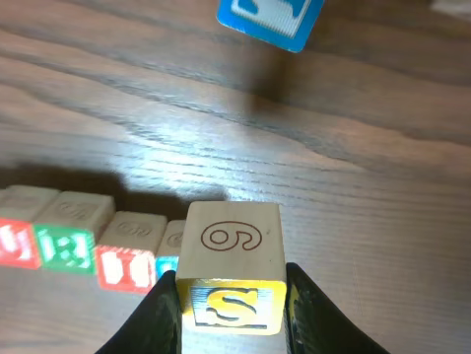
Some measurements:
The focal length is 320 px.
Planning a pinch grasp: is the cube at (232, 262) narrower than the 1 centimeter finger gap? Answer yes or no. No.
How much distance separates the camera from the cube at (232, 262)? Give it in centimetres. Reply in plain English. The distance between the camera and the cube at (232, 262) comes out to 8.9 centimeters.
